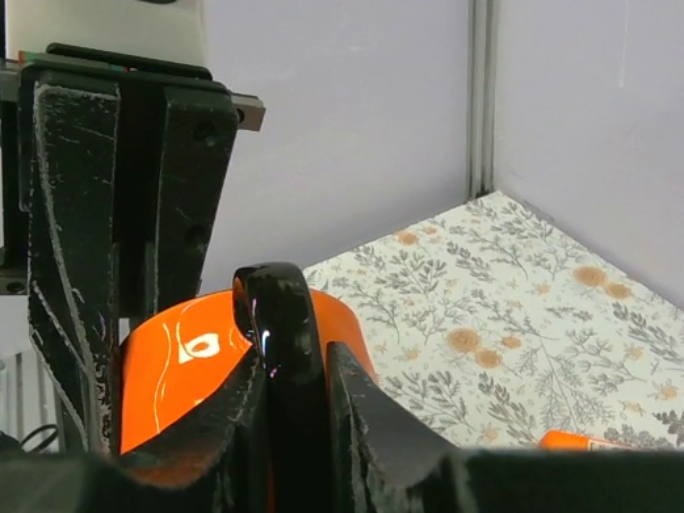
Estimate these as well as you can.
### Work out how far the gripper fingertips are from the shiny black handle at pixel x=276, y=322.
That's about 2.0 centimetres.

